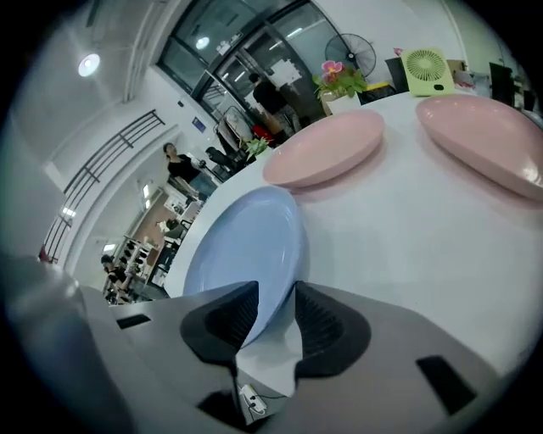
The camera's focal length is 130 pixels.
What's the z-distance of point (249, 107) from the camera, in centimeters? 282.6 centimeters
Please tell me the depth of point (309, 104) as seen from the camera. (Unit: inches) 96.6 inches
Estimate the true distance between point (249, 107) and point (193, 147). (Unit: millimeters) 2791 millimeters
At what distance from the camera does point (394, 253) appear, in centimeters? 11.7 centimeters
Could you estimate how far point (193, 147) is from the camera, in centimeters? 410.4 centimeters
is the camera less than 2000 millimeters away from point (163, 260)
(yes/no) no
